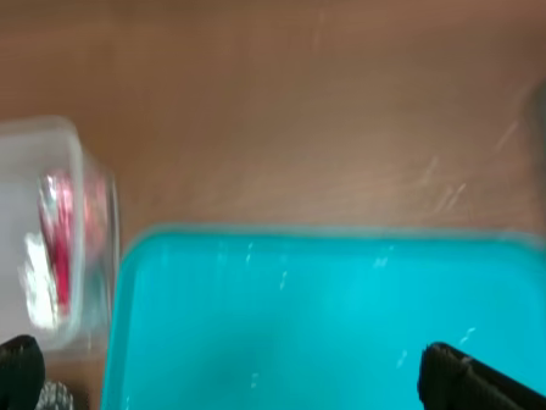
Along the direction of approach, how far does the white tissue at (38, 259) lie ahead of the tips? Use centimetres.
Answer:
About 24.2 cm along the axis.
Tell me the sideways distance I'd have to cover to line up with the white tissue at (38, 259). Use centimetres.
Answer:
Probably 18.1 cm left.
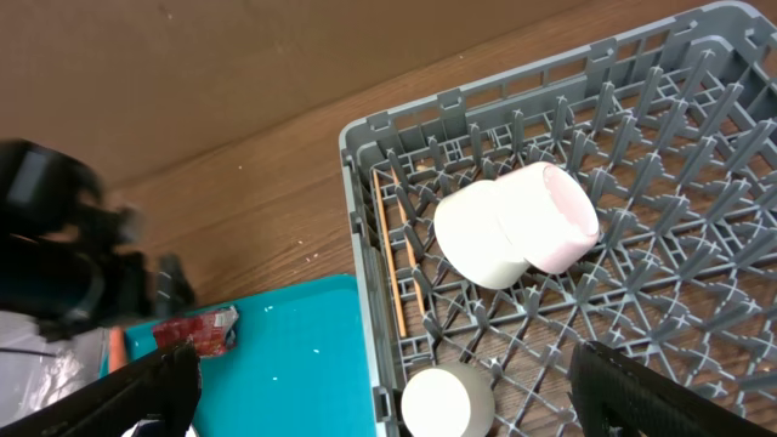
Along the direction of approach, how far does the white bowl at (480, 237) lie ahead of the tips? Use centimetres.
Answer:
About 27.1 cm along the axis.
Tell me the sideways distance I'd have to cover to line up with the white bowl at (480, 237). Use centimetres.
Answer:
Probably 9.1 cm right.
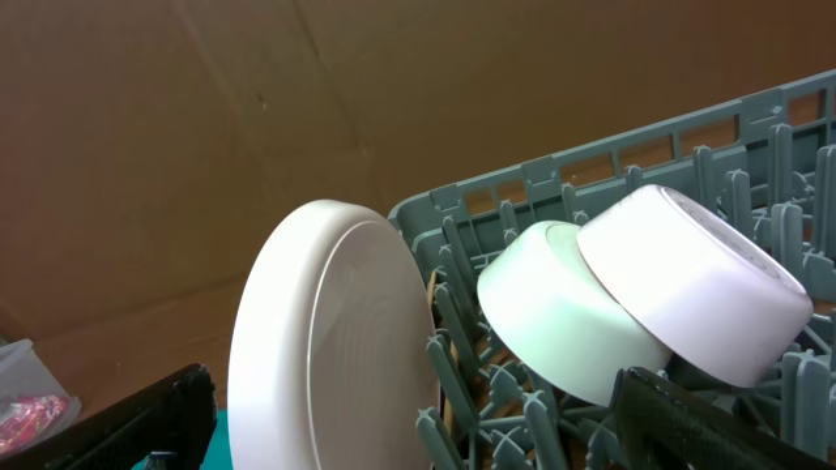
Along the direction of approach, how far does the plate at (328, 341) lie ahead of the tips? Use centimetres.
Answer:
About 6.2 cm along the axis.
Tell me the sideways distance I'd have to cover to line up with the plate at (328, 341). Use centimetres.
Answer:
Probably 3.4 cm left.
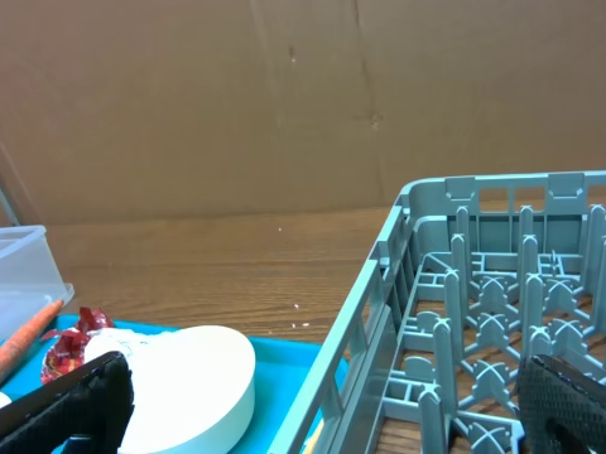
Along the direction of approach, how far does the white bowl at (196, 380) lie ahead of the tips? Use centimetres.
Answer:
About 15.3 cm along the axis.
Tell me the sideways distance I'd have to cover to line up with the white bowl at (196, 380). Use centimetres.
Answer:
Probably 9.5 cm left.
